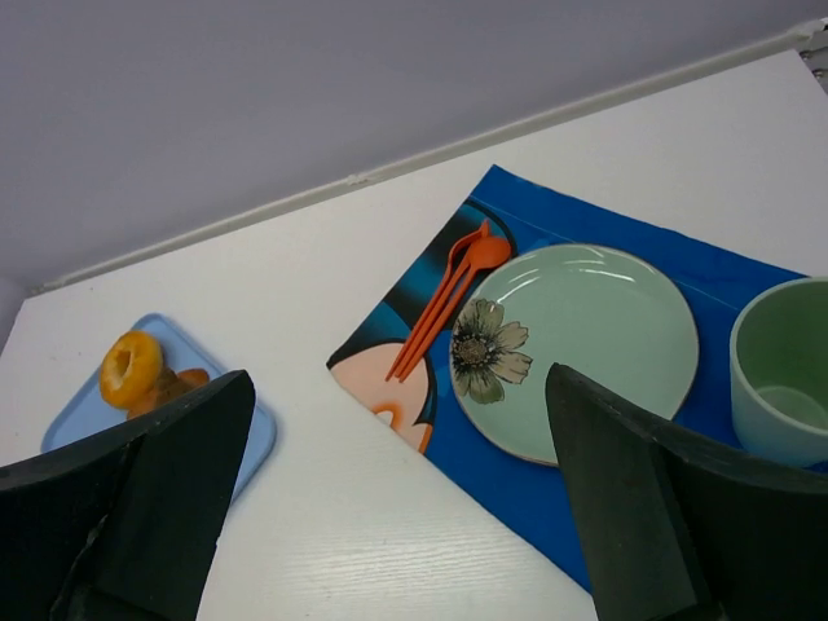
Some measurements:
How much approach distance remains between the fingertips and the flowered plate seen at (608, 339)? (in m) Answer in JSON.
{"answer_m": 0.171}
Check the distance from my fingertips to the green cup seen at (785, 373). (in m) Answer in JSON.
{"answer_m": 0.318}
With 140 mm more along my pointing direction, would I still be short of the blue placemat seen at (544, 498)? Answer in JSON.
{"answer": false}
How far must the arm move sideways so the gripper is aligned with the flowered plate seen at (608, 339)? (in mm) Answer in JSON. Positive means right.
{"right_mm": 163}
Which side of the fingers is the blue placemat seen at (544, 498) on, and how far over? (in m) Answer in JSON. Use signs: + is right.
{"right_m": 0.102}
